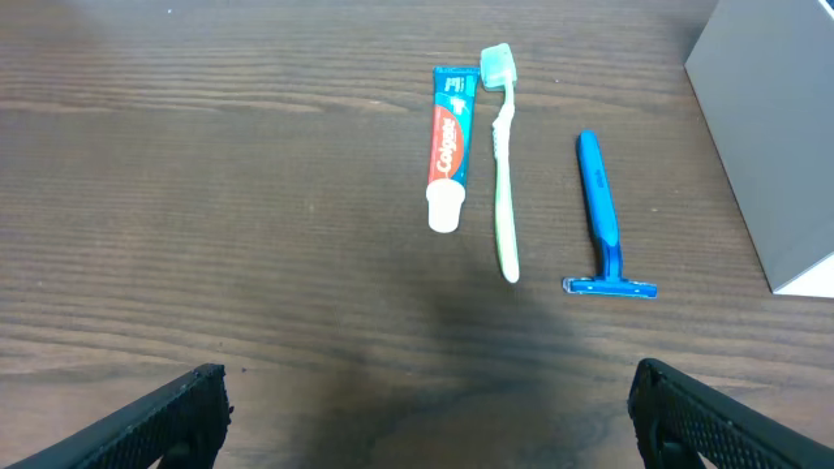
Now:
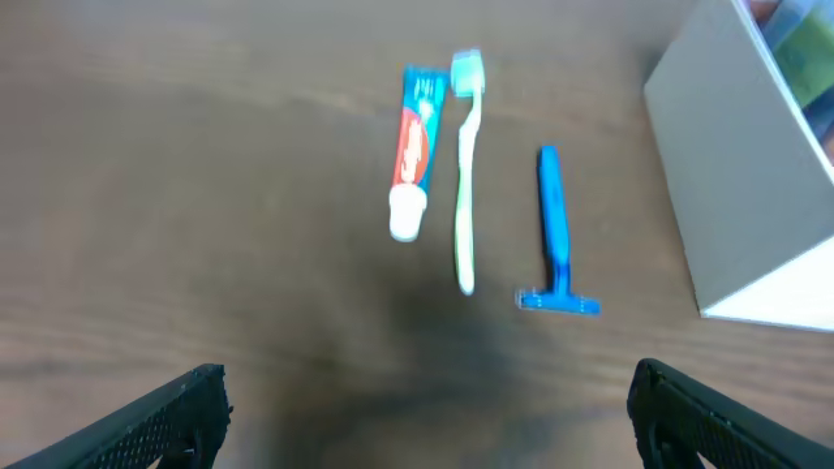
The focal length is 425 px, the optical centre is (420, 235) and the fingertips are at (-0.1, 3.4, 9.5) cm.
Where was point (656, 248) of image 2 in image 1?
[714, 226]
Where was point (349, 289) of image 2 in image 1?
[390, 284]
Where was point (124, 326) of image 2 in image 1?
[172, 327]
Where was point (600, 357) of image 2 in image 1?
[659, 342]
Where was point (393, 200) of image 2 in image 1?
[430, 195]
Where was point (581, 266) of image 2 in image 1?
[633, 248]
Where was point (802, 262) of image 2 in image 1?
out of view
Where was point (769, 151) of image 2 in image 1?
out of view
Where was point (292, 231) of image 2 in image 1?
[331, 231]
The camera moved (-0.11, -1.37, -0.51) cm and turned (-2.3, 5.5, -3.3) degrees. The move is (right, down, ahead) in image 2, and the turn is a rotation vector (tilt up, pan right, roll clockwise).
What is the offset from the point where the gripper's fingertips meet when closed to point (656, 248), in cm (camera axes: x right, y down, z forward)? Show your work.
Same point in image 1: (714, 226)
Lens distortion: small
Without the rotation = (714, 226) rotated by (2.3, -5.5, 3.3) degrees = (658, 225)
Shift in y = 225 - 248 = -23 px
Pixels from centre = 225 - 235 = -10 px
Depth = (focal length * move down - pixels from centre * move ahead) / shift = (425 * (-1.37) - (-10) * (-0.51)) / (-23) = (-582.25 - 5.1) / (-23) = -587.35 / (-23) = 25.5 cm
Right of the camera = (x - centre x) * depth / focal length = (656 - 420) * 25.5 / 425 = 14.2 cm
Down from the camera = (y - centre y) * depth / focal length = (248 - 235) * 25.5 / 425 = 0.8 cm
Offset = (right, down, depth) - fingertips = (14.2, 0.8, 25.5) - (-0.1, 3.4, 9.5) = (14.3, -2.6, 16.0) cm
Would the fingertips close on that exact spot? no
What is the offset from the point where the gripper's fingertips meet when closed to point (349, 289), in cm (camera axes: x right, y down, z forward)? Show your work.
Same point in image 1: (390, 284)
Lens distortion: small
Without the rotation = (390, 284) rotated by (2.3, -5.5, 3.3) degrees = (346, 264)
Shift in y = 264 - 289 = -25 px
Pixels from centre = 264 - 235 = 29 px
Depth = (focal length * move down - pixels from centre * move ahead) / shift = (425 * (-1.37) - 29 * (-0.51)) / (-25) = (-582.25 - (-14.79)) / (-25) = -567.46 / (-25) = 22.7 cm
Right of the camera = (x - centre x) * depth / focal length = (349 - 420) * 22.7 / 425 = -3.8 cm
Down from the camera = (y - centre y) * depth / focal length = (289 - 235) * 22.7 / 425 = 2.9 cm
Offset = (right, down, depth) - fingertips = (-3.8, 2.9, 22.7) - (-0.1, 3.4, 9.5) = (-3.7, -0.5, 13.2) cm
Would the fingertips close on that exact spot? no
